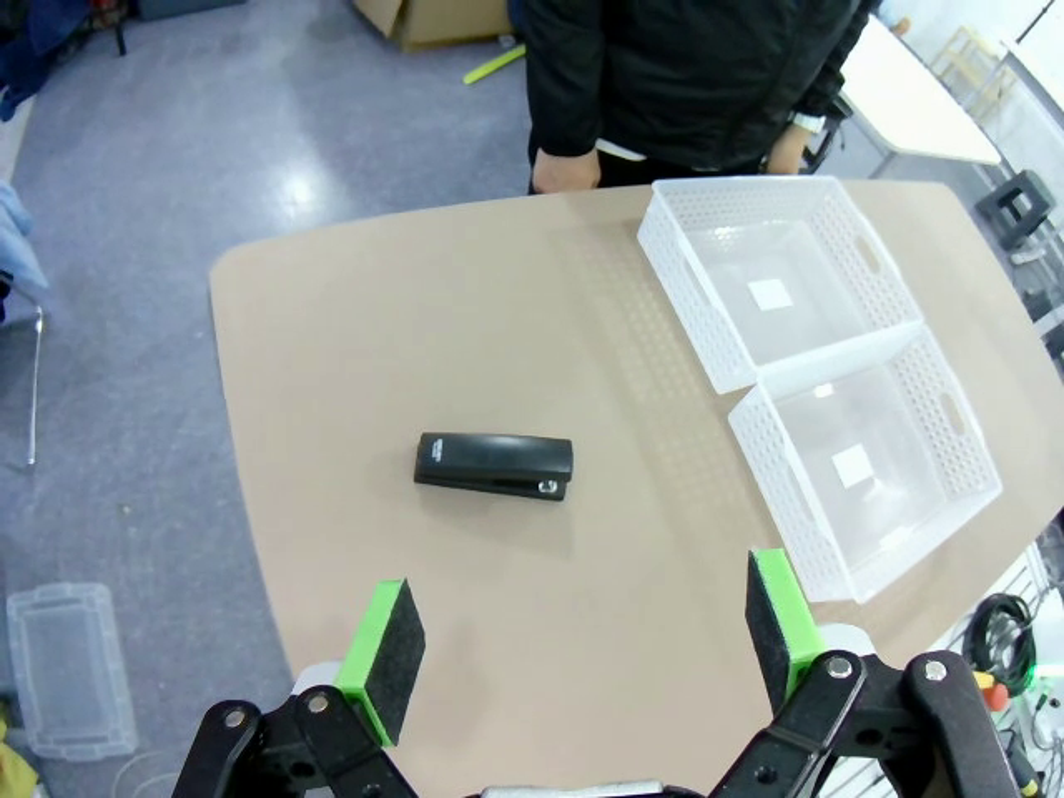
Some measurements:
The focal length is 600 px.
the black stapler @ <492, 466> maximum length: 11.3 cm
